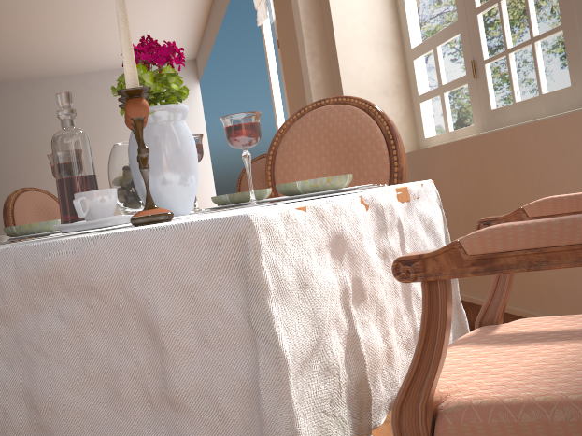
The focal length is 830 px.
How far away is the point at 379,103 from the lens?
13.9 ft

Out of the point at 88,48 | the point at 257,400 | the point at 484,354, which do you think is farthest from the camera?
the point at 88,48

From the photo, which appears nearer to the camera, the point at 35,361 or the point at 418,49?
the point at 35,361

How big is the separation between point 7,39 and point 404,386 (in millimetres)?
14314

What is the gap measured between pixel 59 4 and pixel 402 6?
9.28 meters

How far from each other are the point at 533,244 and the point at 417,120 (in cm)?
340

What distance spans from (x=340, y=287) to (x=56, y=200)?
12.1 feet

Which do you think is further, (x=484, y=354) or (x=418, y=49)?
(x=418, y=49)

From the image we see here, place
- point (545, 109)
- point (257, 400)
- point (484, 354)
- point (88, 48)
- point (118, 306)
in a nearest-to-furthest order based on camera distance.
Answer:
point (257, 400), point (118, 306), point (484, 354), point (545, 109), point (88, 48)

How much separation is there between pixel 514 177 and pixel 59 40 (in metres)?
13.1

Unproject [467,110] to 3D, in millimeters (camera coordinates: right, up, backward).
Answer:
(763, 465, -3579)

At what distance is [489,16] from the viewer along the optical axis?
3.21 metres

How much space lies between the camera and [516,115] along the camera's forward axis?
10.2 feet

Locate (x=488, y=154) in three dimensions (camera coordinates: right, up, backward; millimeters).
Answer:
(724, 234, -3049)

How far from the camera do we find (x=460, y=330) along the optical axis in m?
1.54

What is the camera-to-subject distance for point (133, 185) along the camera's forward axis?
1373 millimetres

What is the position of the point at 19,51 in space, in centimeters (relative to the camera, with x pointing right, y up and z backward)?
(-500, 306, -1506)

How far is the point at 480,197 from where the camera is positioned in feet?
10.4

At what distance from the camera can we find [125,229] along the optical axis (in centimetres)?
103

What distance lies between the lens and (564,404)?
895mm

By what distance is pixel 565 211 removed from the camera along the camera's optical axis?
4.32ft

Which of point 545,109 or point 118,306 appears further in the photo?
point 545,109

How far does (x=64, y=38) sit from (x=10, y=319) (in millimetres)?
14448
